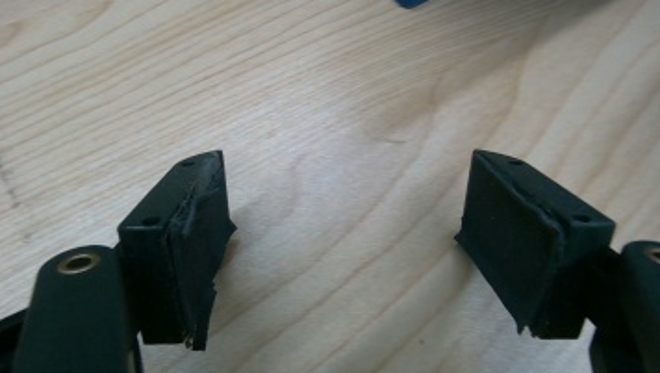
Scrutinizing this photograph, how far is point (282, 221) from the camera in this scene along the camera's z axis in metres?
0.107

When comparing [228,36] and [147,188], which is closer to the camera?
[147,188]

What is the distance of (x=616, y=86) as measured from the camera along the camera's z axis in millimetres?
136

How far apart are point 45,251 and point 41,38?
0.078m

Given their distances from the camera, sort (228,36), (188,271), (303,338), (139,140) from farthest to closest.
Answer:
1. (228,36)
2. (139,140)
3. (303,338)
4. (188,271)

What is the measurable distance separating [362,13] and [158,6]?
0.239 ft

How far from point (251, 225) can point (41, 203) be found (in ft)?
0.188

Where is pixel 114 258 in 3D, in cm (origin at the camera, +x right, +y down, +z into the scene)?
(-3.6, 1.2, 6.6)

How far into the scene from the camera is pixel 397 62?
0.444 feet

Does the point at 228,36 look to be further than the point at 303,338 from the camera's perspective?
Yes

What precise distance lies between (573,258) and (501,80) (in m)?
0.088

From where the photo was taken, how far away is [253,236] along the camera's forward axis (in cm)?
10.5

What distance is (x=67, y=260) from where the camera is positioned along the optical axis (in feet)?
0.213

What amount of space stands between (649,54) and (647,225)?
69 mm

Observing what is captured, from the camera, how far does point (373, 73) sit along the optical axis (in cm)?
13.3

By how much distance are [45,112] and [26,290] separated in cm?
5.5

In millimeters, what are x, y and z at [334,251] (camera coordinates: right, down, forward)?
(1, 17, 104)

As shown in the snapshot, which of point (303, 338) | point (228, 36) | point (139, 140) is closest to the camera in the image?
point (303, 338)

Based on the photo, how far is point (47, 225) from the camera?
0.340 feet

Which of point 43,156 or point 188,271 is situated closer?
point 188,271

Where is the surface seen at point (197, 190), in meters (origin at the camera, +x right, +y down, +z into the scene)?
(-0.026, 0.001, 0.079)

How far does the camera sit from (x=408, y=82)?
0.132 meters

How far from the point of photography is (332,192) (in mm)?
112
